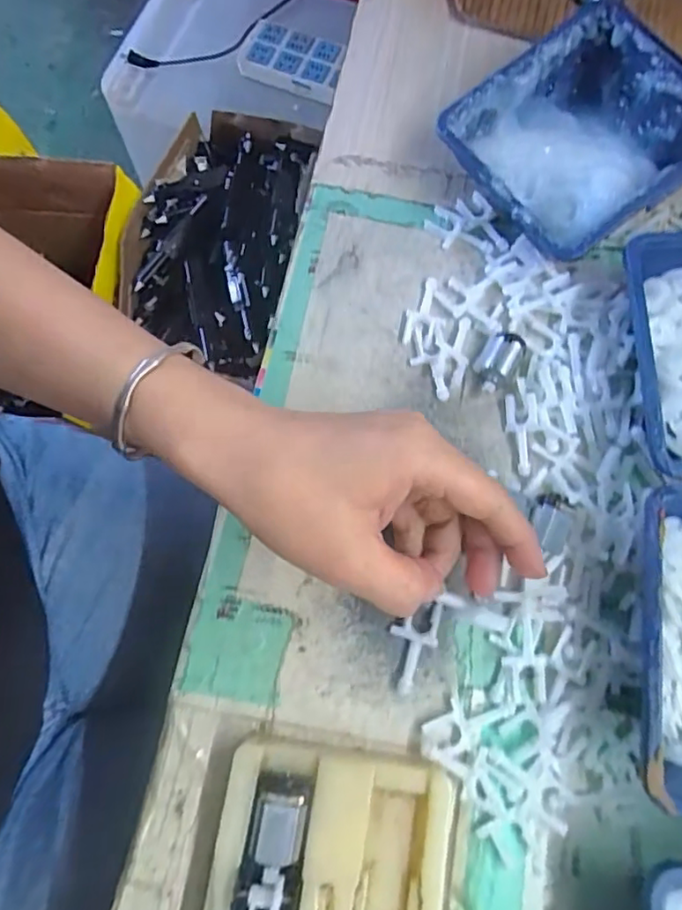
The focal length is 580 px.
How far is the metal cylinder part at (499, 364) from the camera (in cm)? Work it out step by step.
Edge pixels: (512, 332), (484, 389)
Physical size ≈ 3.3 cm
Apparent size = √((512 - 484)² + (389 - 332)²) = 64 px
Depth = focal length × physical size / apparent size = 580 × 3.3 / 64 = 29.9 cm
